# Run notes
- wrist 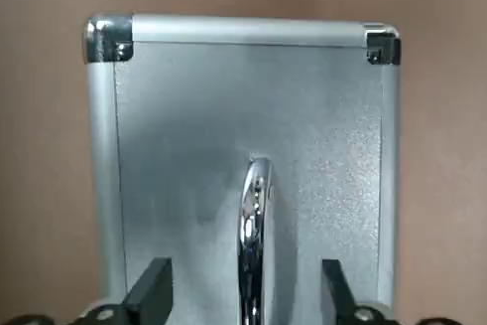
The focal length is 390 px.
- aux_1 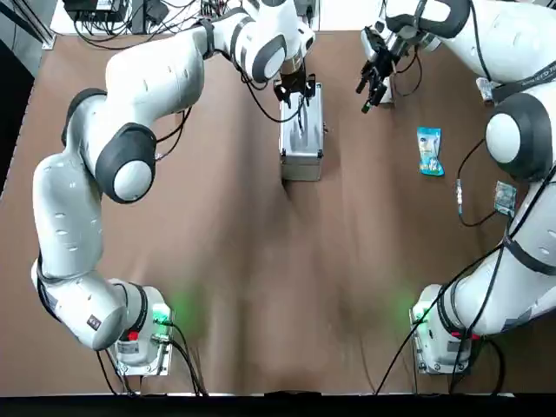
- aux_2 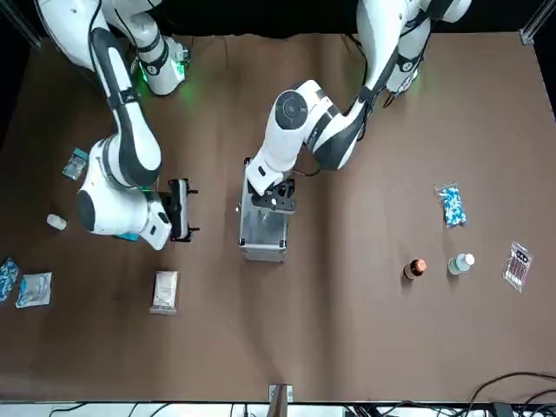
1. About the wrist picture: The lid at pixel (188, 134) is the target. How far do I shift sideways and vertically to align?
Left by 1.2 inches / up by 2.1 inches.
